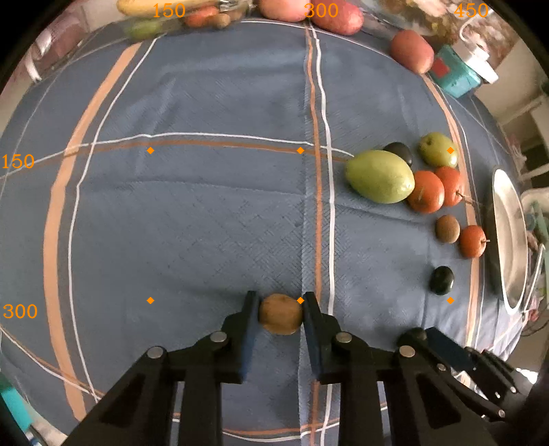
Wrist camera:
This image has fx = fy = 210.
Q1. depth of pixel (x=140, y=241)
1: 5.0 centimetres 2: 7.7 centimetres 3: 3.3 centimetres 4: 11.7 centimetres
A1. 4: 11.7 centimetres

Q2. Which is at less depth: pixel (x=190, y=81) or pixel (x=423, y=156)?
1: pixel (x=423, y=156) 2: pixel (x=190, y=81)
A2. 2: pixel (x=190, y=81)

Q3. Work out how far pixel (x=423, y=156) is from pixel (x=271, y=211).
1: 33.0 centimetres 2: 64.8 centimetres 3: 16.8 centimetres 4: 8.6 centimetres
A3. 3: 16.8 centimetres

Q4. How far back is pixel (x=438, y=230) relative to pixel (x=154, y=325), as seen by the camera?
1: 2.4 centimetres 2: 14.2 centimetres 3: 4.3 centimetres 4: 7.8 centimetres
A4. 3: 4.3 centimetres

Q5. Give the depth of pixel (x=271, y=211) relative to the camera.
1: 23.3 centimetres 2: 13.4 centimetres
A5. 2: 13.4 centimetres

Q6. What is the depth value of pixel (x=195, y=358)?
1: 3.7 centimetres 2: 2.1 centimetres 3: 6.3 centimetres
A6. 3: 6.3 centimetres

